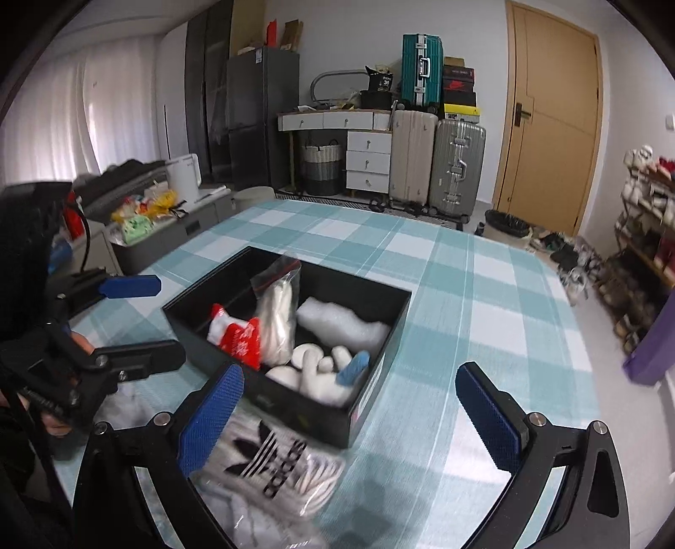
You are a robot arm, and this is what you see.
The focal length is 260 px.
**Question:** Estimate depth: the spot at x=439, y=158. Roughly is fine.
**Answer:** approx. 1.54 m

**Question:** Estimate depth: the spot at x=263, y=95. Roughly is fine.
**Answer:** approx. 1.63 m

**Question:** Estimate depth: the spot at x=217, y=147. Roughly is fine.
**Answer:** approx. 2.14 m

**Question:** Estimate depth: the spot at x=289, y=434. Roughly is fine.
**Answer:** approx. 0.15 m

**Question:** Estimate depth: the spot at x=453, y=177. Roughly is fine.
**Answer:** approx. 1.55 m

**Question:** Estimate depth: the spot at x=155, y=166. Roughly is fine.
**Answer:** approx. 1.37 m

